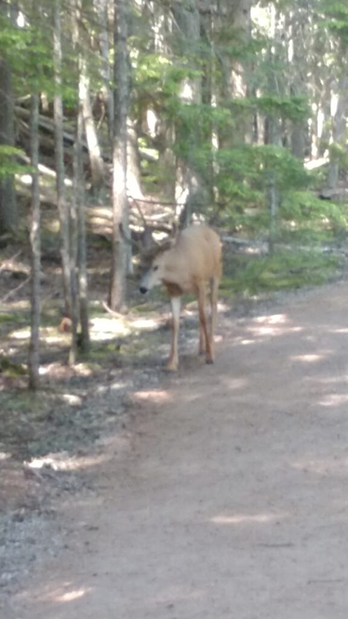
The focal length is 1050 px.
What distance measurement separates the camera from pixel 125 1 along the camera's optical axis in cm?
1585

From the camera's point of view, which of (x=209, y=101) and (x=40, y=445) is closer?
(x=40, y=445)

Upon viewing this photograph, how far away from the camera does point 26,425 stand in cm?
1209

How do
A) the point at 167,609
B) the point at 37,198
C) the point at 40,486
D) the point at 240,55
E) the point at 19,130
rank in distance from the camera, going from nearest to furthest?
the point at 167,609, the point at 40,486, the point at 37,198, the point at 240,55, the point at 19,130

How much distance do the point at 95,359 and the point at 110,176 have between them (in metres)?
13.0

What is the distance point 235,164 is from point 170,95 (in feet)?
6.09

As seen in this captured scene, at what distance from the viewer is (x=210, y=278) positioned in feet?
51.3

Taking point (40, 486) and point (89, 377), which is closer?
point (40, 486)

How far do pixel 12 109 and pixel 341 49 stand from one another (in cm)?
1809

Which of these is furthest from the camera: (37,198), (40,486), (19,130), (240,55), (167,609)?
(19,130)

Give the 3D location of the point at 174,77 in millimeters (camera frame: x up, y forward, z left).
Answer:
(3810, 17250, -15)

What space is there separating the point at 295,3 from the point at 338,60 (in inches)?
265

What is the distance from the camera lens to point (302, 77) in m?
44.9

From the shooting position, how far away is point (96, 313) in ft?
62.1

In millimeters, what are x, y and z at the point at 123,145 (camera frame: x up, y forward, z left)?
(2834, 18172, 872)

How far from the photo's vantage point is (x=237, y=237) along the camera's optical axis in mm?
26203

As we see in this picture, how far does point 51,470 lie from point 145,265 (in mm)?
4631

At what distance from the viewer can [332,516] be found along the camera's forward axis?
8.45 meters

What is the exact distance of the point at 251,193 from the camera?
19.3m

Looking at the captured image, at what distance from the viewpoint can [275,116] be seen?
20891 millimetres

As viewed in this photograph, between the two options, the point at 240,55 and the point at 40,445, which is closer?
the point at 40,445

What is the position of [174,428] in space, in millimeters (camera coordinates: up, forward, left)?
(-1316, 11602, -10)

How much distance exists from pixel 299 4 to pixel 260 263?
10.2 metres
